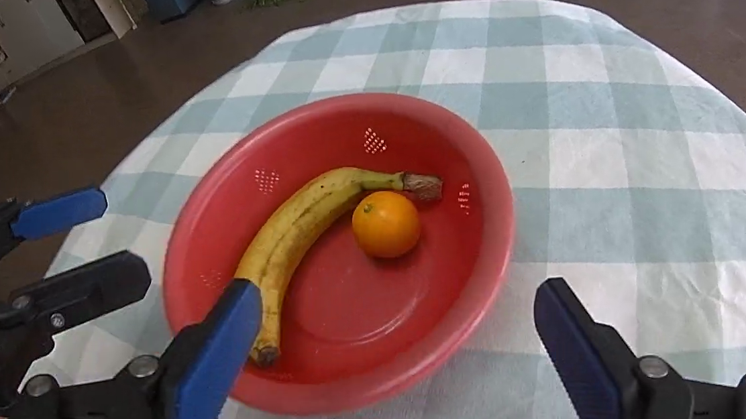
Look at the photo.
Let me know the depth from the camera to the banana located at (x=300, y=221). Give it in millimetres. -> 248 millimetres.
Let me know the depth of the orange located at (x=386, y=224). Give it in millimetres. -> 231 millimetres.
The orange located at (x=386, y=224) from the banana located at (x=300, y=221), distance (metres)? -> 0.056 metres.
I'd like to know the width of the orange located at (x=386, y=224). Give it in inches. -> 1.5 inches.
